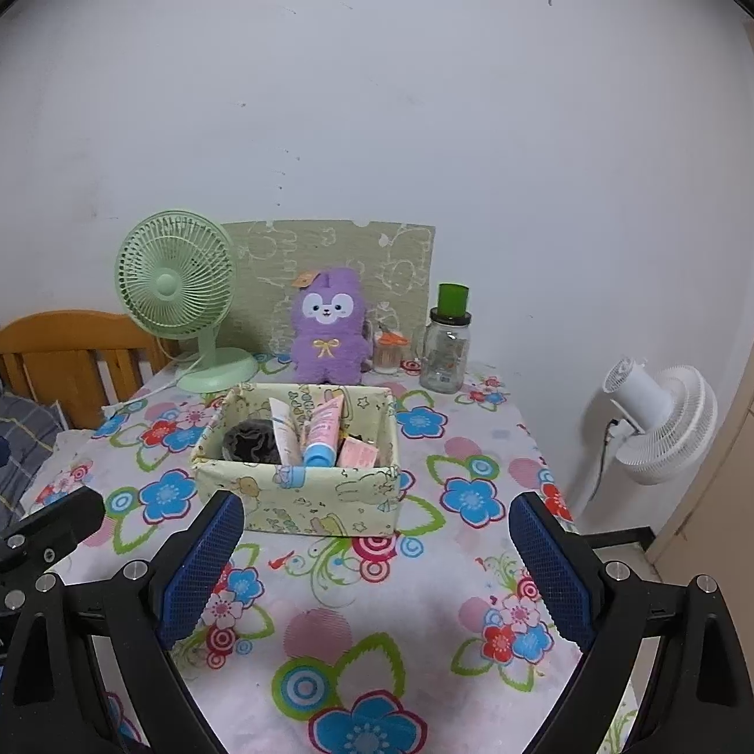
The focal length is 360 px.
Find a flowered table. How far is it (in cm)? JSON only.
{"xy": [378, 615], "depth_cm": 27.5}
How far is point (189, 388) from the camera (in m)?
0.598
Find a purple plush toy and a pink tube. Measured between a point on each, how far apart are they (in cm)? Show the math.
Purple plush toy: pixel (327, 337), depth ≈ 60.9 cm
Pink tube: pixel (323, 432), depth ≈ 34.3 cm
Offset in the image plane ≈ 14.2 cm
Depth offset = 60.9 - 34.3 = 26.6 cm
Total distance = sqrt(offset in the image plane^2 + depth offset^2) = sqrt(14.2^2 + 26.6^2) = 30.2 cm
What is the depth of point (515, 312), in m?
0.698
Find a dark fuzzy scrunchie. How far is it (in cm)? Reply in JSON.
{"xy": [251, 442], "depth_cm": 34.6}
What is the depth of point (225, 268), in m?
0.486
